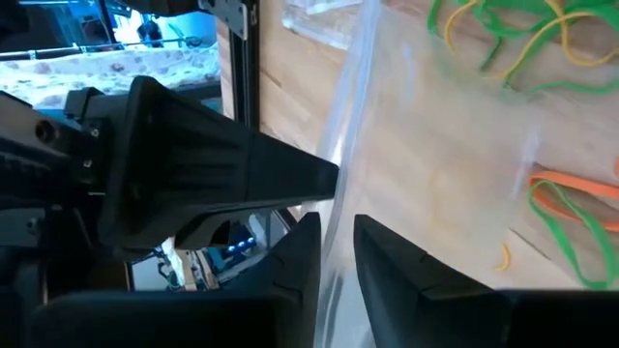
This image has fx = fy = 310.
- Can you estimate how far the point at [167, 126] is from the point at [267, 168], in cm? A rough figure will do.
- 4 cm.
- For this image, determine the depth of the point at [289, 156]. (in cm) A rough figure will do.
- 12 cm.
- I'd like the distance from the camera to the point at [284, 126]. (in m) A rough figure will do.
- 0.50 m.
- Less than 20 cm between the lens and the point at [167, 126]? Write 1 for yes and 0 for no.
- 1
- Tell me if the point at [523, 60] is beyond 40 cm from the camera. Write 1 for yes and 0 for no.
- 0
